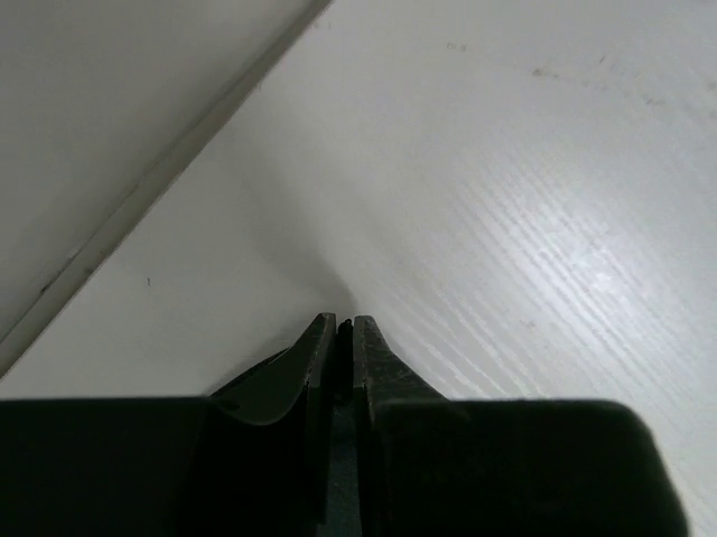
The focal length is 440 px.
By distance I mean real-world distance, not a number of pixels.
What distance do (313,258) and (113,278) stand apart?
0.079 m

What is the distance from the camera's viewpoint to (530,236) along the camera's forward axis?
6.14 inches

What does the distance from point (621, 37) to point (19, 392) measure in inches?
10.42

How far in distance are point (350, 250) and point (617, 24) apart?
11.4 centimetres

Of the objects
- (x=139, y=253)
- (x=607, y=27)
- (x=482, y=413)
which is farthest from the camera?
(x=139, y=253)

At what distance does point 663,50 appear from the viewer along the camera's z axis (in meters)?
0.140

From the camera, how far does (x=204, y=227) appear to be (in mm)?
162

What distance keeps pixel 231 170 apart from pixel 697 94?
0.522 feet

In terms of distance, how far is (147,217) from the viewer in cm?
16.3

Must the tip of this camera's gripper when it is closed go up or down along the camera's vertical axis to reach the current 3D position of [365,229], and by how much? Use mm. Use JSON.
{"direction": "up", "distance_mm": 32}

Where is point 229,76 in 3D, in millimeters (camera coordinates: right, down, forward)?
(-45, -68, 149)

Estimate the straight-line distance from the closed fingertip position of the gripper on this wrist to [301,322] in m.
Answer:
0.025

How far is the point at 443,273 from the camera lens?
161 mm

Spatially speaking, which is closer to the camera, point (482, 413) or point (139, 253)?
point (482, 413)

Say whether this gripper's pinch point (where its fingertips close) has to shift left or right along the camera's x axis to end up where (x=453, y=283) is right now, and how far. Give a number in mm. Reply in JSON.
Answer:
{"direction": "right", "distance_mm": 40}

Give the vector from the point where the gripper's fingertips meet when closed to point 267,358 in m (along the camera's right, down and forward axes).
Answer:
(-0.031, 0.017, 0.023)

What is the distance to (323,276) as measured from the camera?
0.164 meters

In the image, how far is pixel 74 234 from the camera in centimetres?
16.5

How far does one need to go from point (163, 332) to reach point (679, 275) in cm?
19.5

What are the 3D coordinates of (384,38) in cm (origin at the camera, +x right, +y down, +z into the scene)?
(0.8, -7.8, 14.4)

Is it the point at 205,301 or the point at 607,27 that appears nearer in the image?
the point at 607,27

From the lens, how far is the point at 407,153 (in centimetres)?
15.2

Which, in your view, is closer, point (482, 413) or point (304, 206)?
point (482, 413)

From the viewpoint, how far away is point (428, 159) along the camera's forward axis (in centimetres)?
15.2

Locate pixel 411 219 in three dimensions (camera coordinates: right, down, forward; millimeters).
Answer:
(18, -20, 157)

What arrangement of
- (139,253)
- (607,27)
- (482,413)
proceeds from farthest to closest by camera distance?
(139,253) → (607,27) → (482,413)

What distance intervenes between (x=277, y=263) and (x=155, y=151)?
59mm
